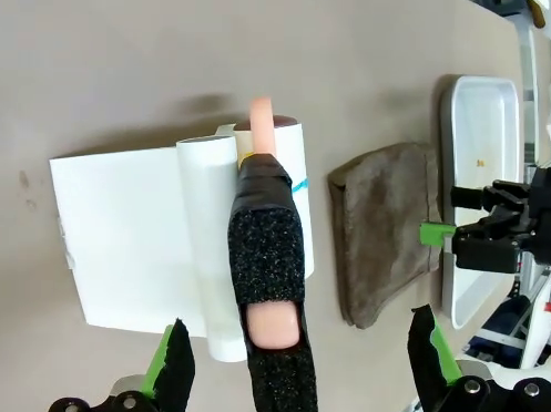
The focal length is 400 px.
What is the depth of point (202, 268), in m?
0.18
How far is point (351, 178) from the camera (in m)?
0.34
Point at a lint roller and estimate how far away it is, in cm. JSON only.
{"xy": [266, 259], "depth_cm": 11.1}
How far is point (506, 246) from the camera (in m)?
0.29
